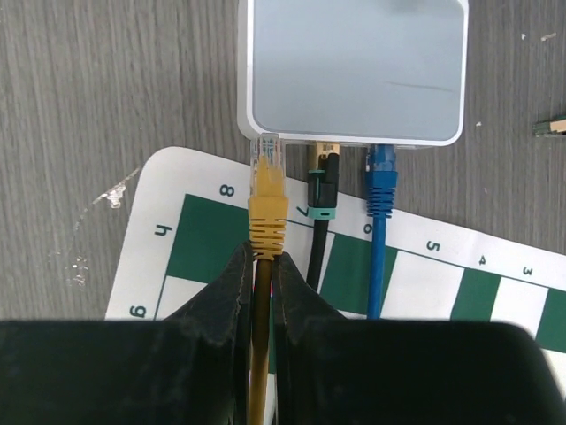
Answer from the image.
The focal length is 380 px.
Looking through the camera, the spot at (61, 315) is about 0.158 m away.
The 3D distance between the spot at (329, 309) and the spot at (126, 195) comes to 0.110 m.
The spot at (441, 274) appears at a camera distance of 0.209 m.
Comparing the spot at (329, 309) with the spot at (233, 19), the object at greater depth is the spot at (233, 19).
The estimated distance from the spot at (233, 19) to the spot at (61, 315) is 0.148 m.
Weighing the spot at (329, 121) against the spot at (474, 298) for camera distance, the nearer is the spot at (329, 121).
